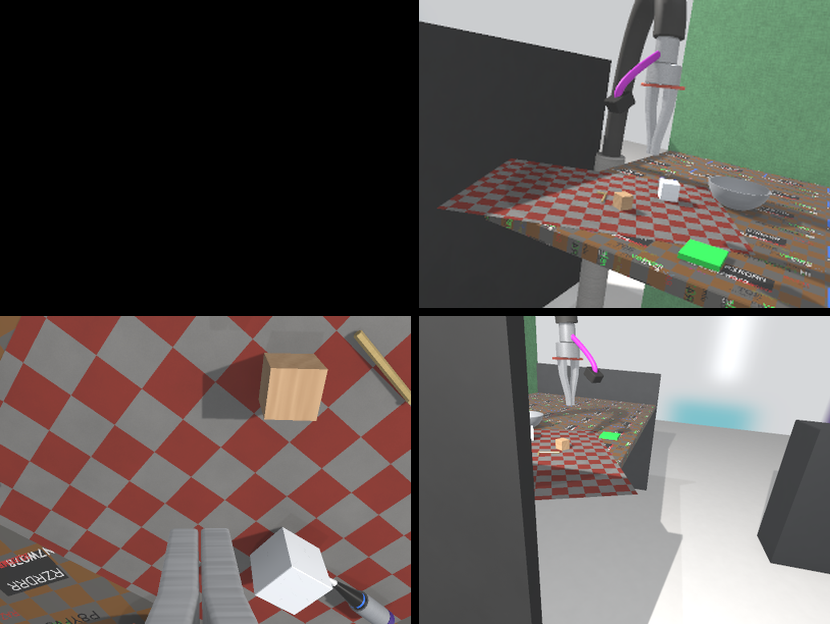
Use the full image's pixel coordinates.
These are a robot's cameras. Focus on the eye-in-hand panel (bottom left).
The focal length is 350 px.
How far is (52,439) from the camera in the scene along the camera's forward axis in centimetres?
23.4

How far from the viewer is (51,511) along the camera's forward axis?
0.887ft

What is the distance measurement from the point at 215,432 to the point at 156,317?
0.079 meters

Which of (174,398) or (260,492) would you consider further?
(260,492)

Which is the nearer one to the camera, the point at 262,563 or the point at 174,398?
the point at 174,398

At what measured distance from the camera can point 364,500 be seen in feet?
0.845

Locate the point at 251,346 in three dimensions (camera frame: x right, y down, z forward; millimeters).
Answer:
(26, -70, 198)

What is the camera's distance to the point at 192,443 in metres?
0.234

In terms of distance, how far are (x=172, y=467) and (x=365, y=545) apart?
170 mm

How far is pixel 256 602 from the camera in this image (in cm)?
32.8

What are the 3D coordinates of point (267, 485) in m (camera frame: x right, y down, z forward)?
(0.045, 0.011, 0.252)

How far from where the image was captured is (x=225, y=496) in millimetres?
258

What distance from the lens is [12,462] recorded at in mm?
245

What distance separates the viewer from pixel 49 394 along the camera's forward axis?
21.6cm

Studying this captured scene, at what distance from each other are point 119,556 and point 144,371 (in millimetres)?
166

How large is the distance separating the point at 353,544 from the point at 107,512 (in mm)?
199
